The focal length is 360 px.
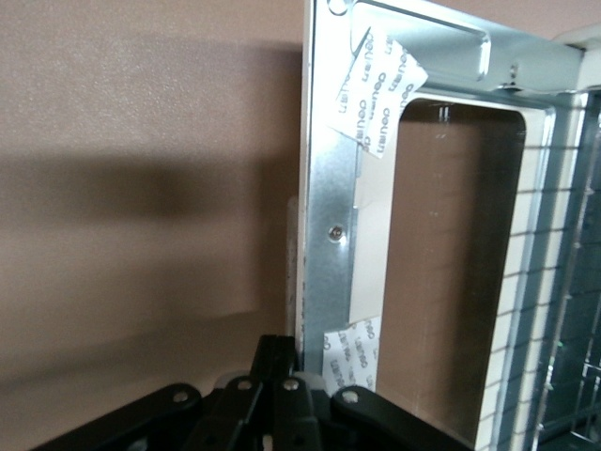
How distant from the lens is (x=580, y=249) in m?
0.21

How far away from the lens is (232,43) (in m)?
0.16

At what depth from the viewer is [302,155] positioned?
0.12 metres

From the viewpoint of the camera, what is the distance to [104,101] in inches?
5.75

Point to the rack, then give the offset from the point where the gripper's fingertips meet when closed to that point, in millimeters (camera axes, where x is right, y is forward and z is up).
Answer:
[567, 283], offset (170, 64, 18)

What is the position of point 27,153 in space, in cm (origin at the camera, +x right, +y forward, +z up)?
(-10.8, 13.9, 2.8)

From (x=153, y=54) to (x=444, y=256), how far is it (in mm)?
200

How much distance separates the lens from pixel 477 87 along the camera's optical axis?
152mm

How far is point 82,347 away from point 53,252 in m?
0.04

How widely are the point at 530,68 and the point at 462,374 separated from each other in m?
0.21

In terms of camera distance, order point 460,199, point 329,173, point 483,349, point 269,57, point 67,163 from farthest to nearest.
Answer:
point 483,349 → point 460,199 → point 269,57 → point 67,163 → point 329,173

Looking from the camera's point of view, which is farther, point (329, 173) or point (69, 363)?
point (69, 363)

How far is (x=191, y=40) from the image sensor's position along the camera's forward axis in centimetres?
15.4

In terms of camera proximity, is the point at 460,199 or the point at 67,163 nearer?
the point at 67,163

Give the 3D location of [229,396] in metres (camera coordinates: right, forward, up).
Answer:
(-0.021, 0.101, -0.048)

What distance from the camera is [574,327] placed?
233 millimetres

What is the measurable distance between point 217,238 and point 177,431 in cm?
10.6

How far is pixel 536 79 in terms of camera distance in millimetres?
168
